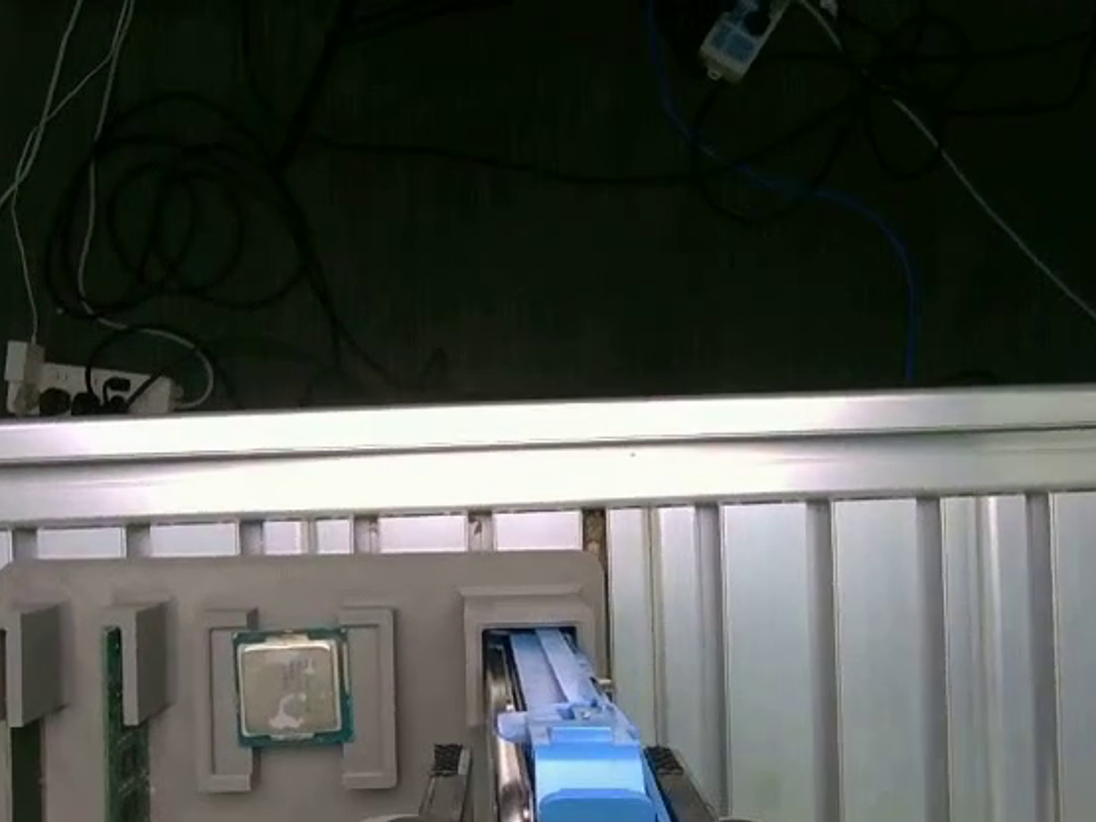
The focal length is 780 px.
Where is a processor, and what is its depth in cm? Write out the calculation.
Pixel: (293, 688)
Endpoints: (236, 690), (350, 684)
Apparent span = √((350 - 236)² + (690 - 684)²) = 114 px
Physical span ≈ 3.7 cm
Distance = focal length · physical span / apparent span = 780 · 3.7 / 114 = 25.3 cm
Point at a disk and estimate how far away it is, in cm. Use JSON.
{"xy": [581, 801], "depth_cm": 11.5}
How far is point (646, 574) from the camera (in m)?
0.27
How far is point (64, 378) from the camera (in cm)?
106.3
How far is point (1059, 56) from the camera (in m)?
1.12
